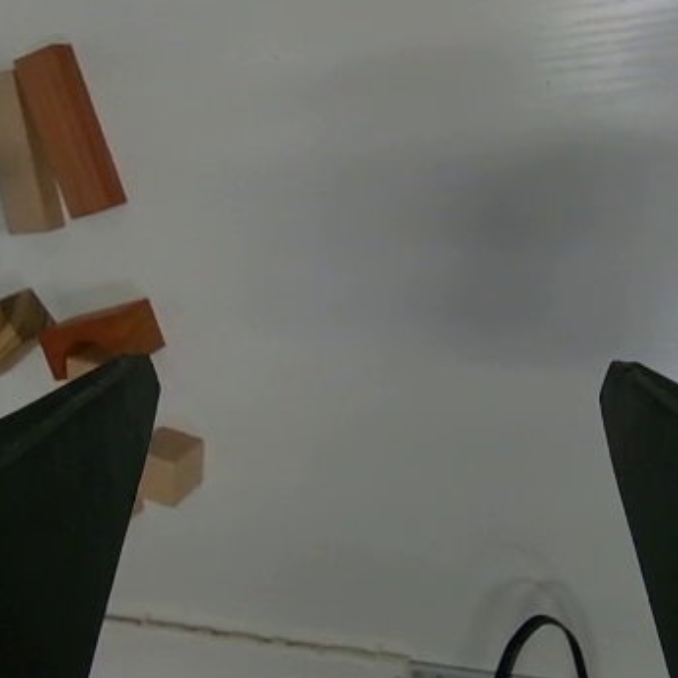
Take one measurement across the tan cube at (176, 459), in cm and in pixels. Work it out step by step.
Actual size: about 4.0 cm
Opposite edges: (165, 503), (183, 433)
Size in the image = sqrt((183 - 165)^2 + (503 - 433)^2) = 72 px
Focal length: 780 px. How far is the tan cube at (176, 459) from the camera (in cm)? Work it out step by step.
Depth = focal length * actual size / size in the image = 780 * 4.0 / 72 = 43.3 cm
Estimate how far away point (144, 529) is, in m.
0.483
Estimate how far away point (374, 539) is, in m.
0.425
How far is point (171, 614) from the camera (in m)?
0.493
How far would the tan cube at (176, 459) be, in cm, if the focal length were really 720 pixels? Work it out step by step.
Depth = focal length * actual size / size in the image = 720 * 4.0 / 72 = 40.0 cm
